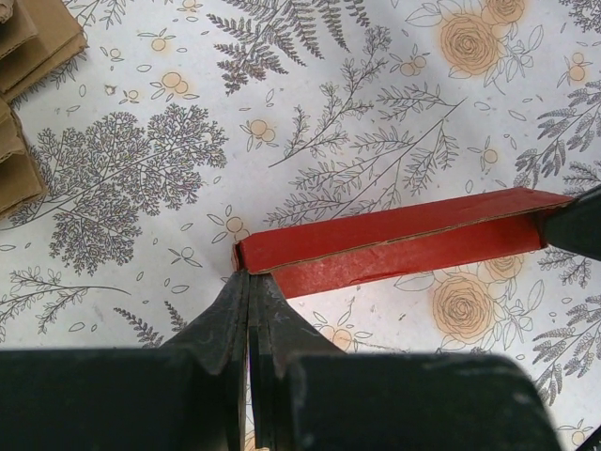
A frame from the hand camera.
**Question:** For this image, determine the depth of the box at pixel (x=330, y=254).
**Answer:** 13.9 cm from the camera.

**Question:** How wide does the box at pixel (x=330, y=254) measure?
**Answer:** Around 2.7 cm across.

